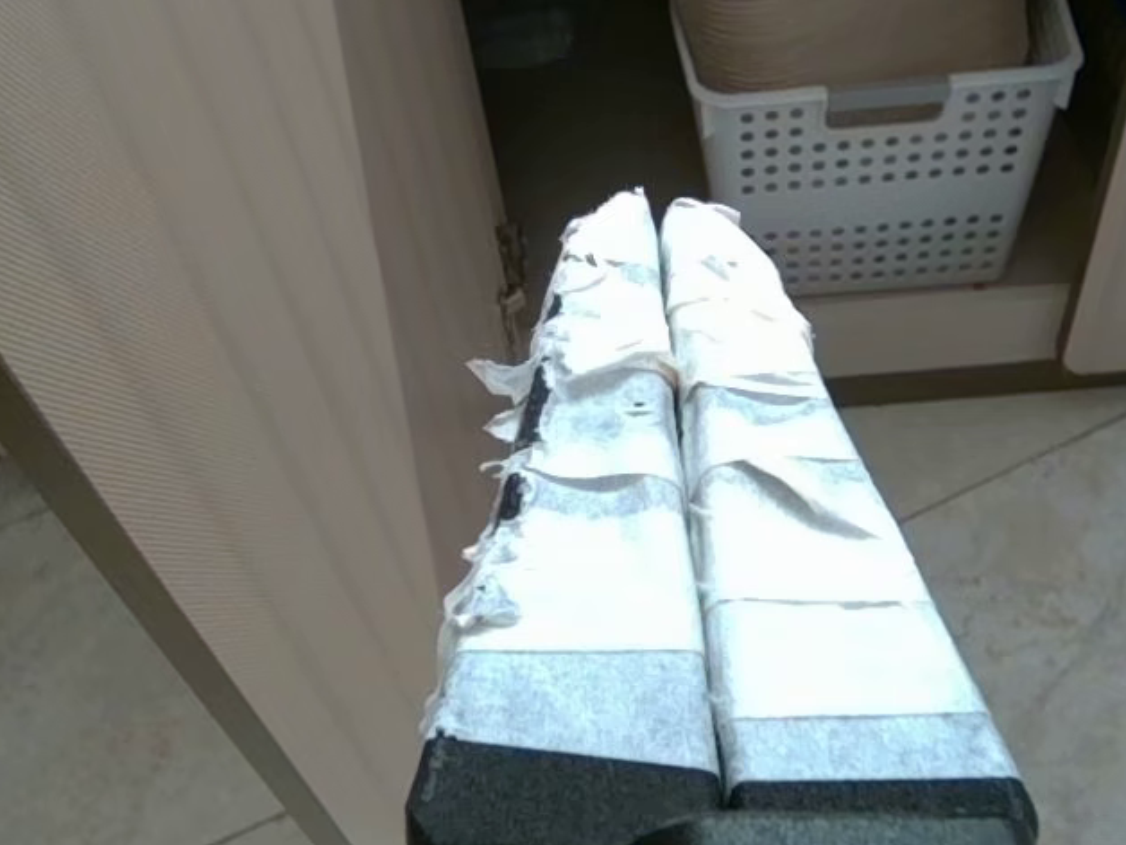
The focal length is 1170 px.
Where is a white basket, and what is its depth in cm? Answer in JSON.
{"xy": [881, 205], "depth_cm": 83.1}
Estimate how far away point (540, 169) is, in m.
1.061
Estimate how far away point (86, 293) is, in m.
0.254
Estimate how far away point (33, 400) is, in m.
0.231
